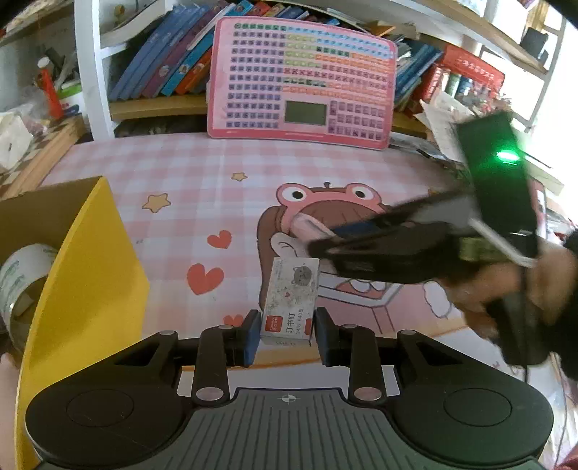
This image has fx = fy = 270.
Let me know the depth of the spot at x=259, y=88. Measure in metres. Use a full sentence.
=> From where the picture was taken, the spot at x=259, y=88 is about 0.371 meters away.
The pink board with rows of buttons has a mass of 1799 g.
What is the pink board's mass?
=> 1799 g
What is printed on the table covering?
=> It has hearts, stars and a cartoon animal on a pale checked background.
How much distance separates the camera from the spot at x=290, y=293? Measure in metres. Use a full sentence.
=> The z-distance from the camera to the spot at x=290, y=293 is 0.147 meters.
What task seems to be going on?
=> Picking up a small item with a gripper
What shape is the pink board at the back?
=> Rectangular with rounded corners
So how much further back is the pink keyboard-style board at x=303, y=80 than the open yellow box at x=90, y=271, then? Measure in metres. Use a full sentence.
=> Along the optical axis, the pink keyboard-style board at x=303, y=80 is offset behind the open yellow box at x=90, y=271 by 0.257 meters.
